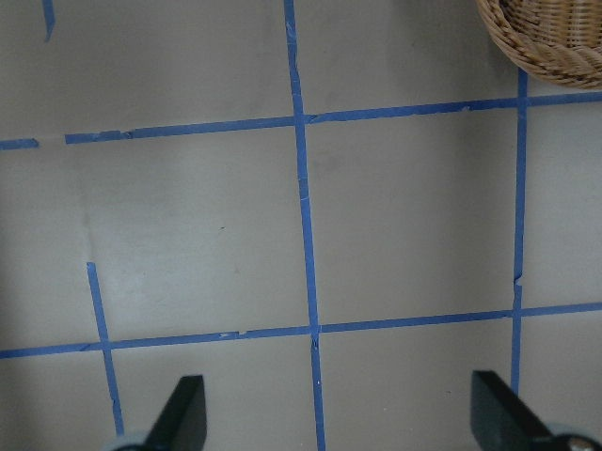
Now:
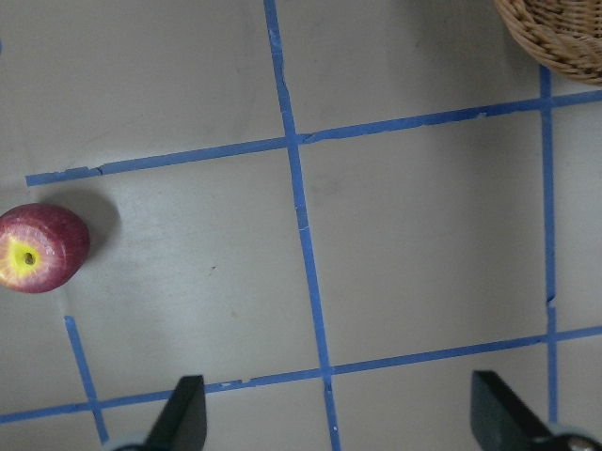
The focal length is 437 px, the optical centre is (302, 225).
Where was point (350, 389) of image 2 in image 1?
[334, 347]
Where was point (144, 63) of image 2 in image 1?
[176, 43]
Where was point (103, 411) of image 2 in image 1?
[113, 351]
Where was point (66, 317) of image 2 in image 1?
[88, 263]
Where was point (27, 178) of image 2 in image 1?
[66, 136]
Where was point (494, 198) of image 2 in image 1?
[472, 183]
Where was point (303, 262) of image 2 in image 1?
[301, 228]
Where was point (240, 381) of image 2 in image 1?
[237, 332]
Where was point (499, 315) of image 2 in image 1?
[472, 289]
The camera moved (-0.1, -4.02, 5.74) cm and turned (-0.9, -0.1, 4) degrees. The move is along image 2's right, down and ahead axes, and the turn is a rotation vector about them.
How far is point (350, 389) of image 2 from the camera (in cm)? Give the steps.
In image 1: (334, 347)
Lens distortion: small
With the camera's turn undone = (334, 347) rotated by (0.9, 0.1, -4) degrees = (343, 337)
Parallax in y = 337 - 389 = -52 px
Pixels from centre = 337 - 225 = 112 px
Depth = (focal length × move down - pixels from centre × move ahead) / parallax = (437 × (-4.02) - 112 × 5.74) / (-52) = (-1756.74 - 642.88) / (-52) = -2399.62 / (-52) = 46.1 cm
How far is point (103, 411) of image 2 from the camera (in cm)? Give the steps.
In image 1: (113, 351)
Lens distortion: small
With the camera's turn undone = (113, 351) rotated by (0.9, 0.1, -4) degrees = (124, 356)
Parallax in y = 356 - 411 = -55 px
Pixels from centre = 356 - 225 = 131 px
Depth = (focal length × move down - pixels from centre × move ahead) / parallax = (437 × (-4.02) - 131 × 5.74) / (-55) = (-1756.74 - 751.94) / (-55) = -2508.68 / (-55) = 45.6 cm
